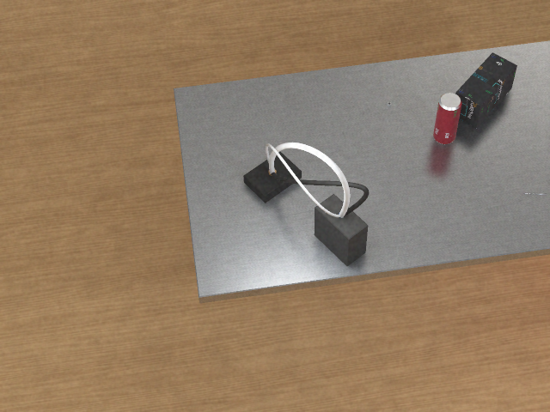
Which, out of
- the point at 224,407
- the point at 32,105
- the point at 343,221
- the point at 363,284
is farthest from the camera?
the point at 32,105

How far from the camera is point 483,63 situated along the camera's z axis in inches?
98.24

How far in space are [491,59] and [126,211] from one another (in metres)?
1.255

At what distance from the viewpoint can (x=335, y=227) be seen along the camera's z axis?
220.9 cm

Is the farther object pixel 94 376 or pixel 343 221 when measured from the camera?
pixel 94 376

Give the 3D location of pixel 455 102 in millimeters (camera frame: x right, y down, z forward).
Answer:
(413, -236, 2368)

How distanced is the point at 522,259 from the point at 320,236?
0.988 meters

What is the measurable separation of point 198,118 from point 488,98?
0.695m

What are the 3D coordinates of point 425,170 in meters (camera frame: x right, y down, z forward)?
(0.353, -0.083, 2.427)

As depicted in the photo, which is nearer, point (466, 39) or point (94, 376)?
point (94, 376)

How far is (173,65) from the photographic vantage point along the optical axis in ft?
11.594

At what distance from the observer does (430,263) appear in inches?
89.85

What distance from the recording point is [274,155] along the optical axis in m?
2.238

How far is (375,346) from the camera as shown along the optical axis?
2.914 m

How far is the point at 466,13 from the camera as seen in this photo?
364.0cm

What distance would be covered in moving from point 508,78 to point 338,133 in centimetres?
42.8

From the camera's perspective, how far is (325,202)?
224.4 cm
